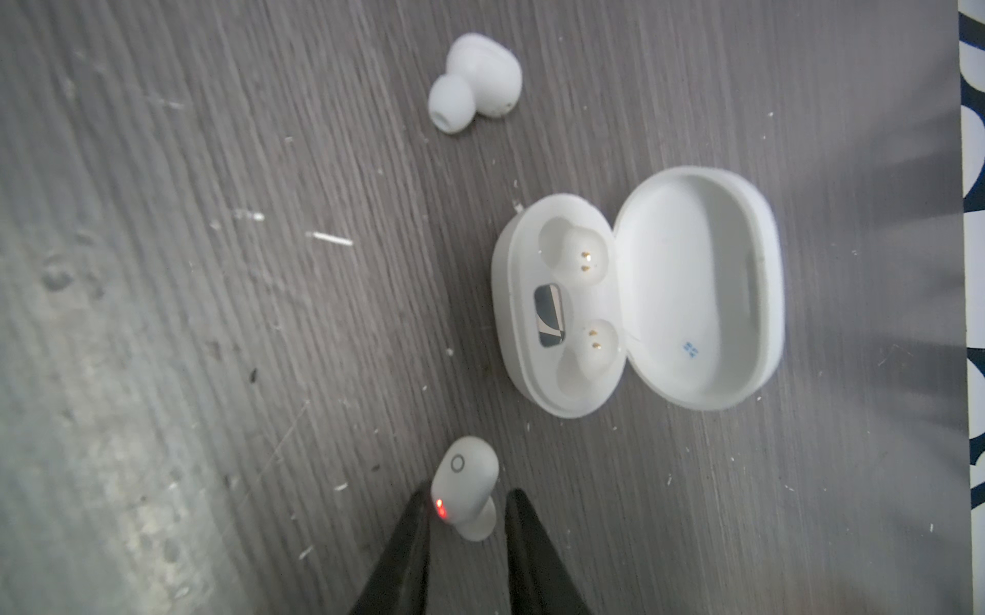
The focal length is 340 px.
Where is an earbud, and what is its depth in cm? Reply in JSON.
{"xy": [480, 84], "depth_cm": 9.2}
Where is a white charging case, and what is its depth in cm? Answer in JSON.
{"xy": [662, 291], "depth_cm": 9.6}
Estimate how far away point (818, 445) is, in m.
0.20
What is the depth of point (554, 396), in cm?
9.5
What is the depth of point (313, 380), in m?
0.09
